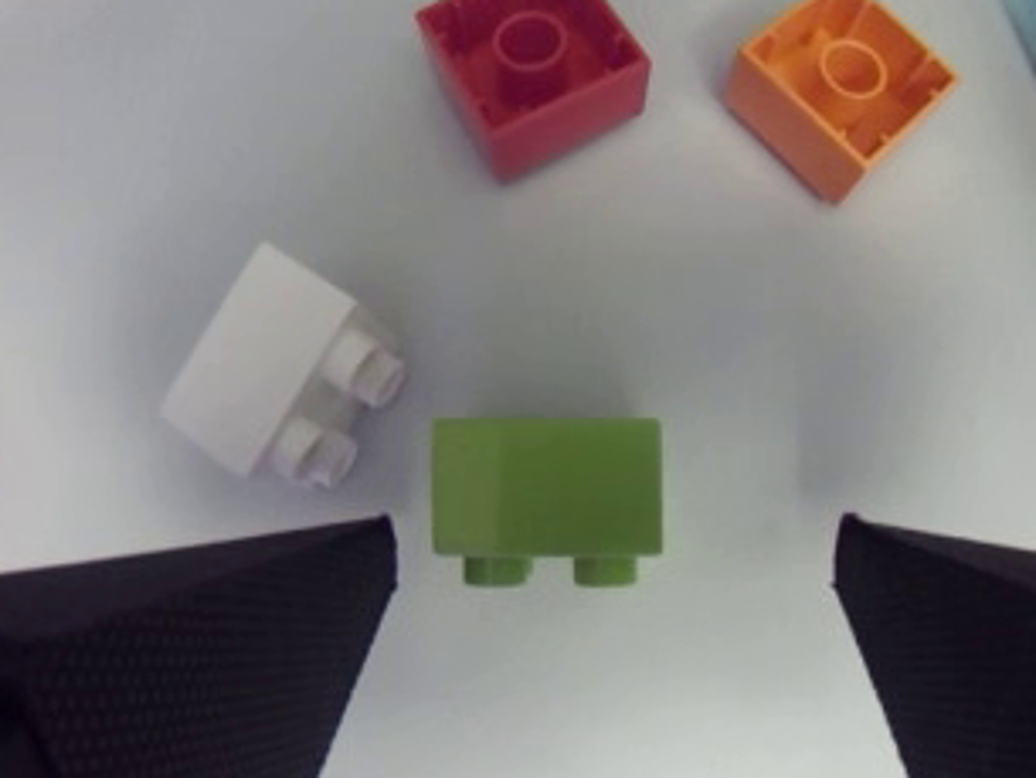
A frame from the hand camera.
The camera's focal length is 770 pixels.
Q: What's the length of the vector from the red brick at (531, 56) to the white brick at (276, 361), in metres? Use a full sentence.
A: The actual distance between the red brick at (531, 56) and the white brick at (276, 361) is close to 0.073 metres.
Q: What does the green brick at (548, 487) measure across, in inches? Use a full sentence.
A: A grasp on the green brick at (548, 487) requires a jaw opening of about 0.7 inches.
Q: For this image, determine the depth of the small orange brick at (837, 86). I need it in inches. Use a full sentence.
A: The distance between the lens and the small orange brick at (837, 86) is 5.2 inches.
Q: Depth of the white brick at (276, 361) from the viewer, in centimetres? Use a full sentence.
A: Looking through the camera, the white brick at (276, 361) is about 10.5 centimetres away.
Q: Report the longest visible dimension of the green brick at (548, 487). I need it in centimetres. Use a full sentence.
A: The estimate for the length of the green brick at (548, 487) is 3.2 centimetres.
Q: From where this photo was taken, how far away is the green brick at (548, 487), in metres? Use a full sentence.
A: Along the camera's viewing axis, the green brick at (548, 487) is 0.102 metres out.
